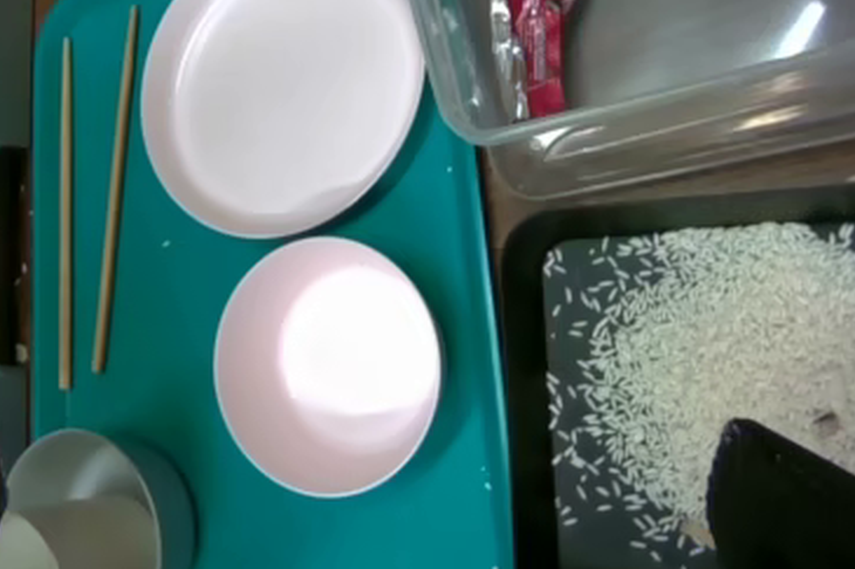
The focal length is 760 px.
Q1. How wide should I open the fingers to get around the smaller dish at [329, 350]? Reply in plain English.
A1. The smaller dish at [329, 350] is approximately 11.3 centimeters in width.

